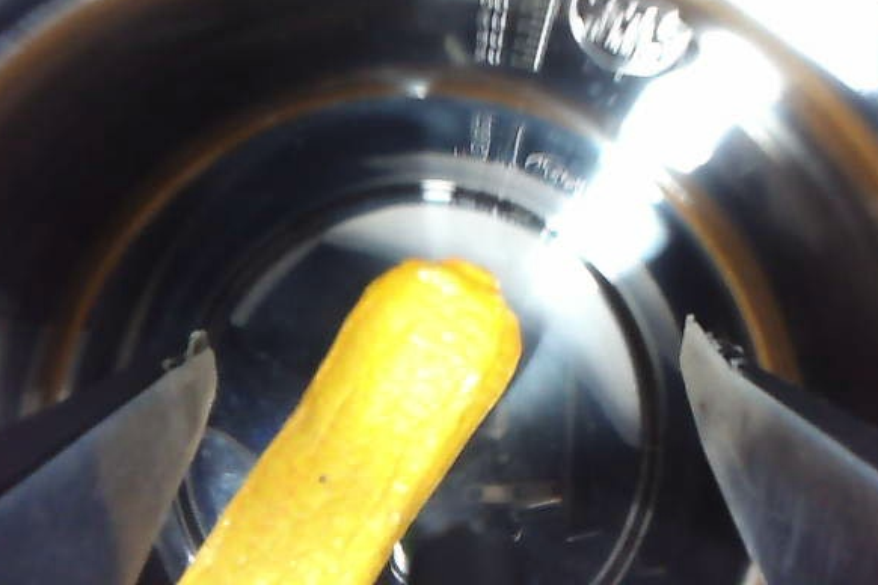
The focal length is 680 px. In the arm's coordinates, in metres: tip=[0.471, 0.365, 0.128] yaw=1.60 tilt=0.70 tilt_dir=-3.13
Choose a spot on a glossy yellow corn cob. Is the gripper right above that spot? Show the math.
Glossy yellow corn cob: pixel (374, 441)
Spot straight below the gripper: (451, 361)
Error right in the image: about -0.016 m
Error up in the image: about -0.017 m
Image right, in the arm's axes = (cos(yaw), sin(yaw)) = (cos(1.60), sin(1.60)) = (-0.029, 1.000)
Image up, in the arm's axes = (-sin(yaw), cos(yaw)) = (-1.000, -0.029)
Move = error right * image right + error up * image up = -0.016 * (-0.029, 1.000) + (-0.017) * (-1.000, -0.029) = (0.017, -0.016) m
New position = tip + move = (0.471, 0.365) + (0.017, -0.016) = (0.488, 0.349) m
Distance to move = sqrt(0.017^2 + (-0.016)^2) = 0.023 m
Lined up (within 0.02 m)? 0.023 >= 0.02, so no
